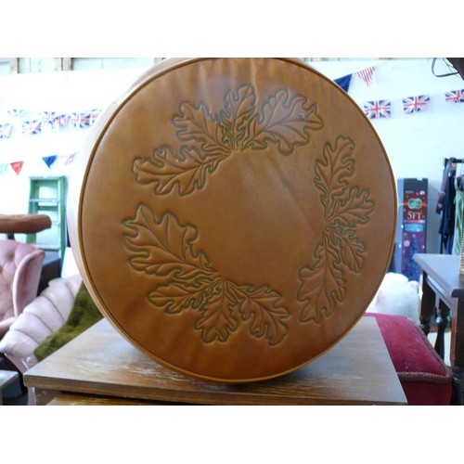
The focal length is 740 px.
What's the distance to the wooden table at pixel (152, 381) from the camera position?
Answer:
~106.7 cm
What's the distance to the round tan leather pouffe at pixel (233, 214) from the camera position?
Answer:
~98.2 cm
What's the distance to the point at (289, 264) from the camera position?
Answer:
~100.3 cm
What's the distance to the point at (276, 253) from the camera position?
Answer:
~99.7 cm
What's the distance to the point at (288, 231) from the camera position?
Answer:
~99.3 cm
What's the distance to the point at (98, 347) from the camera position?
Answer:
~117.1 cm
